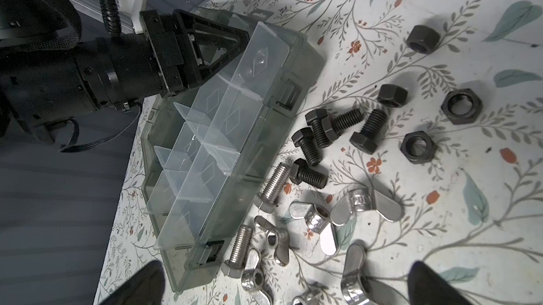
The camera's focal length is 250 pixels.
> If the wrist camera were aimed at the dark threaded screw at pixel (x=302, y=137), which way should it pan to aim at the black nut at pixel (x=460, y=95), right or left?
right
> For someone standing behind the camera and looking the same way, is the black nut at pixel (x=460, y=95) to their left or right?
right
